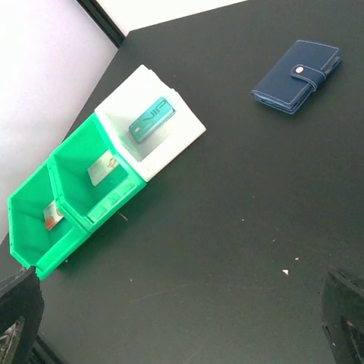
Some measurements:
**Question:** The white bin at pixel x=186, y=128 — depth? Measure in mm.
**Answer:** Maybe 436 mm.

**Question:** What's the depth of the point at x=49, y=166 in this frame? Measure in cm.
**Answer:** The depth is 52.7 cm.

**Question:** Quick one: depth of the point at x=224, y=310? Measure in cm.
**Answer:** About 32.8 cm.

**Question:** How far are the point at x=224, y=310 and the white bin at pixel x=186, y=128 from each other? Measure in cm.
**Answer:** Straight line: 24.8 cm.

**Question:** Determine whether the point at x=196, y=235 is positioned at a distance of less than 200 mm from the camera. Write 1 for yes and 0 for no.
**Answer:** 0

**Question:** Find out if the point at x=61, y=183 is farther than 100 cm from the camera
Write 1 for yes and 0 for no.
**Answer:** 0

